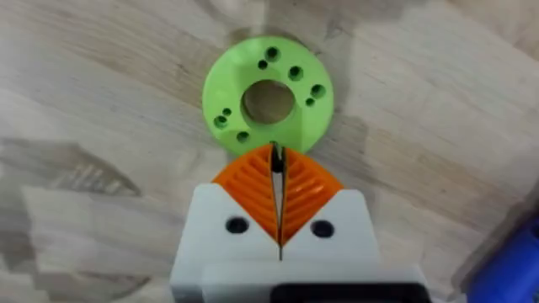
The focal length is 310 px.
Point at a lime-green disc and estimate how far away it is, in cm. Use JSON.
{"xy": [264, 58], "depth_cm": 20.2}
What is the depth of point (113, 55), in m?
0.212
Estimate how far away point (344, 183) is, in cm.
26.4
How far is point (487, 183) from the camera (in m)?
0.271
